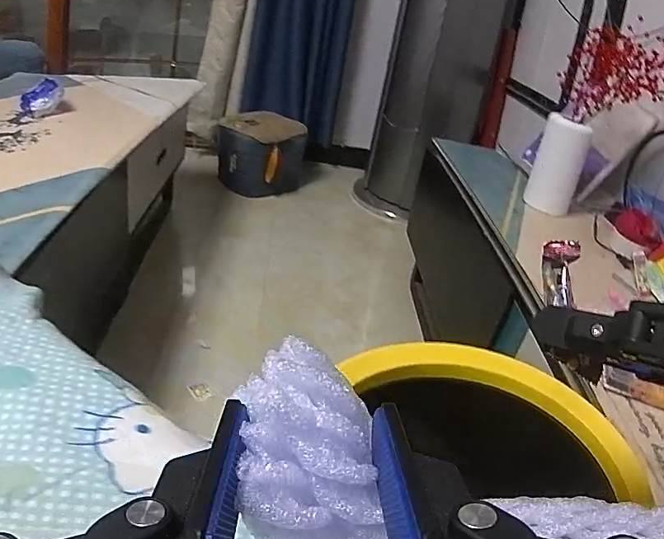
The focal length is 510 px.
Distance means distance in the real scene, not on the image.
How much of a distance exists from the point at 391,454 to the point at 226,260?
136.3 cm

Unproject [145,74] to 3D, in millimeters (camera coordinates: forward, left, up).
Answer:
(2175, 876, 939)

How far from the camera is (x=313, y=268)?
4.804 ft

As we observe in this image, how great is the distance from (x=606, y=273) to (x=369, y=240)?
96.4 cm

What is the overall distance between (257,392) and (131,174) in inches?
39.56

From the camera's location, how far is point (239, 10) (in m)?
1.74

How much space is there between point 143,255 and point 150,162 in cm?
29.1

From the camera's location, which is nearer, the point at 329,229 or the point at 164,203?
the point at 164,203

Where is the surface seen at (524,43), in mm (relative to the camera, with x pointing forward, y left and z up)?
(1627, -704, 830)

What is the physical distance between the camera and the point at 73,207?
697mm

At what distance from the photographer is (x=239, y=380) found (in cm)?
103.6

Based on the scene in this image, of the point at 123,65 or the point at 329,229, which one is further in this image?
the point at 123,65

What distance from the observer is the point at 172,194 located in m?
1.62

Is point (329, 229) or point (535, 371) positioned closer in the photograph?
point (535, 371)

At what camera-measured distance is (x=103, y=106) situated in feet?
3.72

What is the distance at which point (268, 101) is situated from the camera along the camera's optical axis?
1947 millimetres

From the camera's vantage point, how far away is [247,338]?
3.800 feet

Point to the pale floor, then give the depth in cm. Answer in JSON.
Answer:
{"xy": [250, 255], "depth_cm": 146.5}
